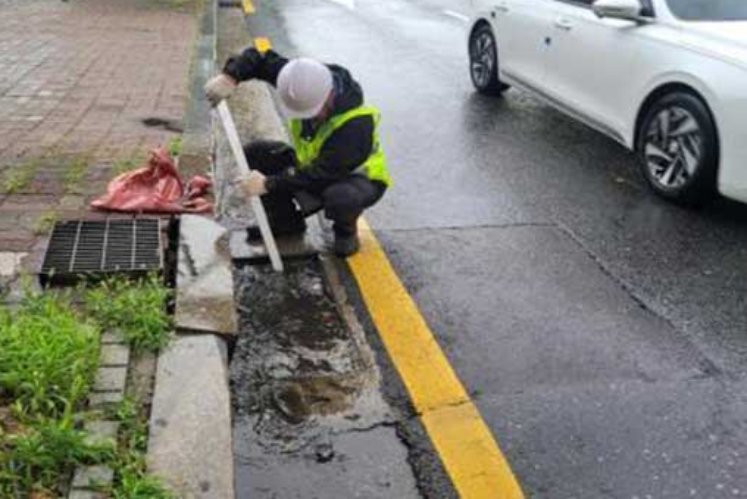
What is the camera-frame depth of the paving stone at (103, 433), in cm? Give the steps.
Edges: (84, 427), (118, 427)
Real size across the line of sight ≈ 11.1 cm
Size in the image = 118 - 84 = 34 px
Focal length ≈ 870 px
Distance = focal length · real size / size in the image = 870 · 11.1 / 34 = 284.0 cm
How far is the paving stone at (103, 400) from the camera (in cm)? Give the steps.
Edges: (88, 399), (123, 398)
Real size across the line of sight ≈ 11.9 cm
Size in the image = √((123 - 88)² + (399 - 398)²) = 35 px
Distance = focal length · real size / size in the image = 870 · 11.9 / 35 = 295.8 cm
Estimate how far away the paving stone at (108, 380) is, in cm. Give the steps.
Edges: (94, 378), (126, 378)
Real size across the line of sight ≈ 11.2 cm
Size in the image = 126 - 94 = 32 px
Distance = focal length · real size / size in the image = 870 · 11.2 / 32 = 304.5 cm
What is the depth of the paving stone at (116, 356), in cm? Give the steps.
Edges: (99, 355), (129, 355)
Real size across the line of sight ≈ 11.1 cm
Size in the image = 129 - 99 = 30 px
Distance = focal length · real size / size in the image = 870 · 11.1 / 30 = 321.9 cm
